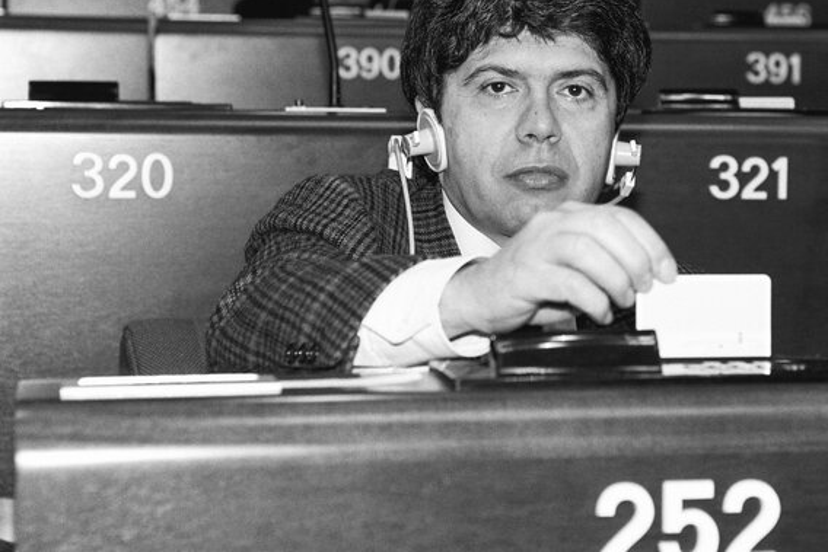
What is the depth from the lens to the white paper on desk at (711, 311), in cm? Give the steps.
Edge pixels: (634, 315), (771, 315)
Real size parallel to the image plane: about 8.0 cm
Size in pixels = 771 - 634 = 137 px
Focal length: about 2750 px
Distance = focal length * real size / size in pixels = 2750 * 8.0 / 137 = 160.6 cm
